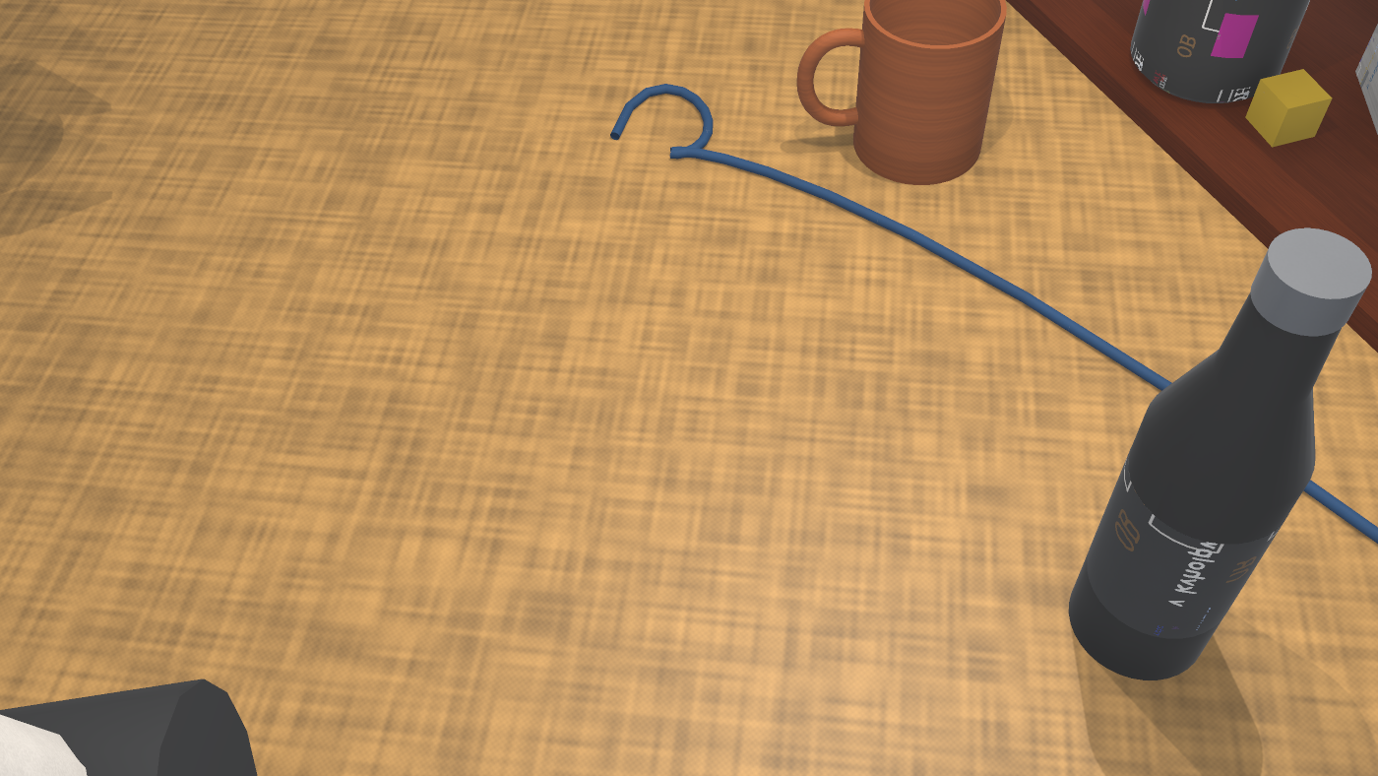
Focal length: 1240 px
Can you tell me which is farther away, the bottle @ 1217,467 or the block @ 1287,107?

block

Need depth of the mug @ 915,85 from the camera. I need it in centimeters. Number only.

68.6

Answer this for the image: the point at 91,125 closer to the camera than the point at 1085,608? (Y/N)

N

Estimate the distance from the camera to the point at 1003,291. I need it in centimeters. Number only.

68.5

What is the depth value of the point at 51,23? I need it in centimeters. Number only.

88.1

